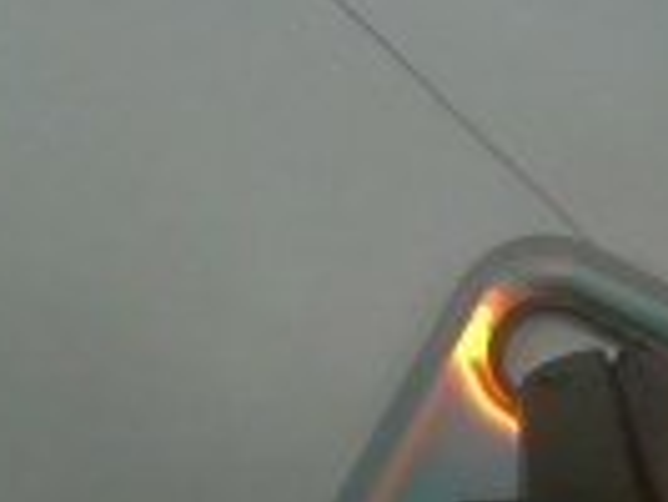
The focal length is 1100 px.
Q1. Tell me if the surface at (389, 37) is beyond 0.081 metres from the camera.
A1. yep

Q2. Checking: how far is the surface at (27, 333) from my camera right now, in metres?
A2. It's 0.163 metres away.

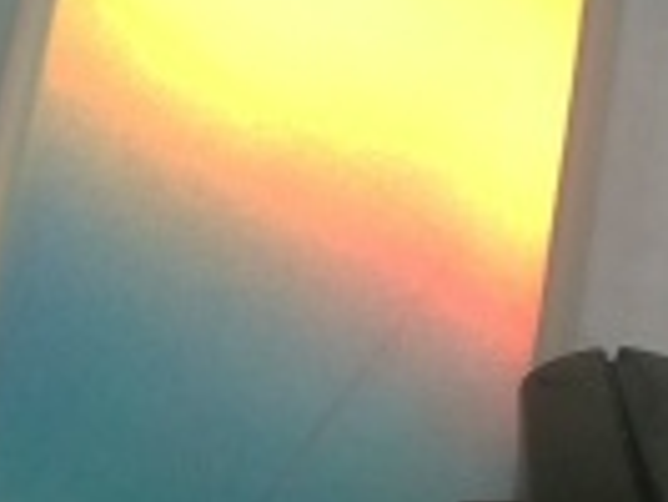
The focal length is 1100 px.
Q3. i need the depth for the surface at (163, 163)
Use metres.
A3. Around 0.134 metres.

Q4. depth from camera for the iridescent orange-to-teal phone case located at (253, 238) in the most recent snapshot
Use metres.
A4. Around 0.129 metres.

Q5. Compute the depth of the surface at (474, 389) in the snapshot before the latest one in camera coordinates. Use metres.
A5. Close to 0.144 metres.

